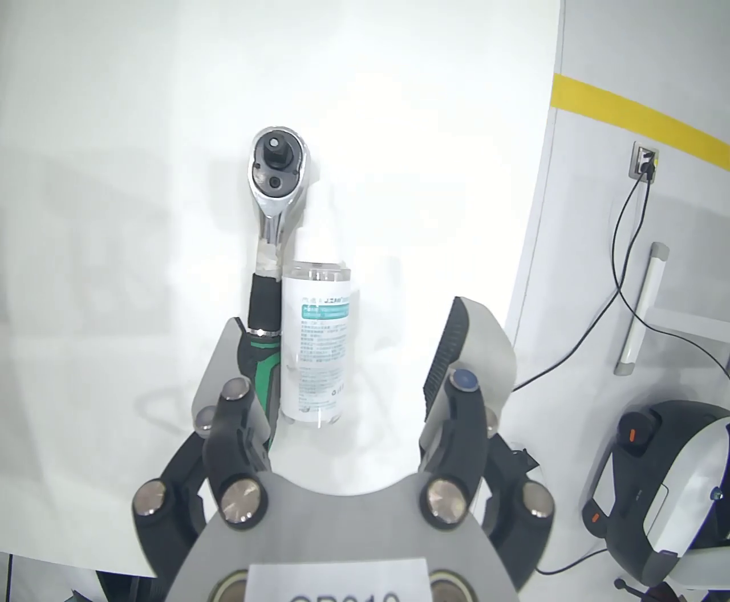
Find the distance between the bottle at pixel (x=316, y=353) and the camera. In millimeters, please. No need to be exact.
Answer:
about 158 mm
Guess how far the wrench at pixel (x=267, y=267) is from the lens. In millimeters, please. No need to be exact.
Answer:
about 160 mm
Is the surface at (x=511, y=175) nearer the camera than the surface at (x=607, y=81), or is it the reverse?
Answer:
the surface at (x=511, y=175)
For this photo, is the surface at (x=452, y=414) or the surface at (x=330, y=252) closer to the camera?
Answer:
the surface at (x=452, y=414)
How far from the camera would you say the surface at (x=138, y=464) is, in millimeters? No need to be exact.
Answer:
about 196 mm
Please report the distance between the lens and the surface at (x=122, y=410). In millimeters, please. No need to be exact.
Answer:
about 186 mm
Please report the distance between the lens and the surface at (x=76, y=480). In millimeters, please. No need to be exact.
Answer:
about 193 mm
